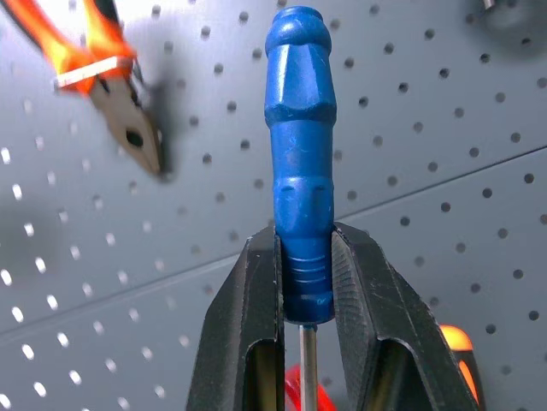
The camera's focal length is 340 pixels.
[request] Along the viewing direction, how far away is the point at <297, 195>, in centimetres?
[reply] around 9.2cm
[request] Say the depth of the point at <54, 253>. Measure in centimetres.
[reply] around 23.1cm
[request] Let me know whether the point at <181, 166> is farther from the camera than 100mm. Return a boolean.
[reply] true
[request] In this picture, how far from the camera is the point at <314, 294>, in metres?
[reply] around 0.091m
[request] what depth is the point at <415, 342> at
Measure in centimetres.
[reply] around 5.9cm
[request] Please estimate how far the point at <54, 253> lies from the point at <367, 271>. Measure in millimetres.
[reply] around 233mm
